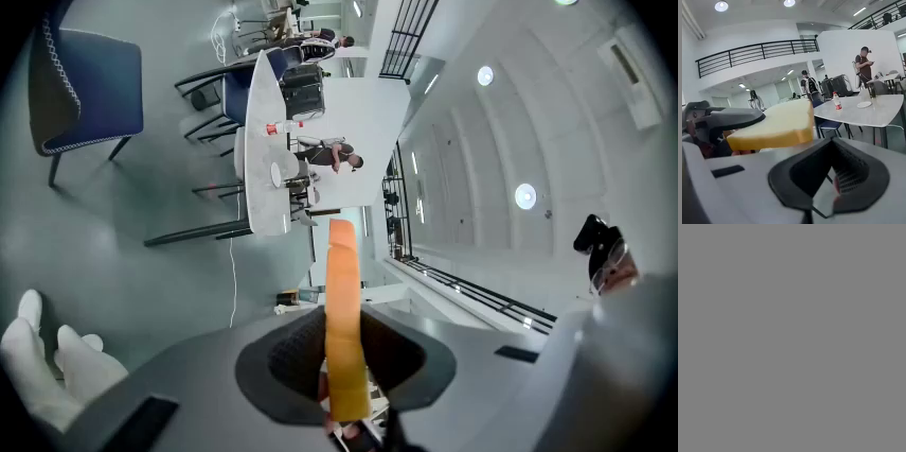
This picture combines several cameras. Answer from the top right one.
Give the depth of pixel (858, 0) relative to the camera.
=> Approximately 2.5 m
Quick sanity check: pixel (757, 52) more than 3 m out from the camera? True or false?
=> True
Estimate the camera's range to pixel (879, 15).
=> Approximately 2.0 m
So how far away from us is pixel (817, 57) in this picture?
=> Approximately 4.7 m
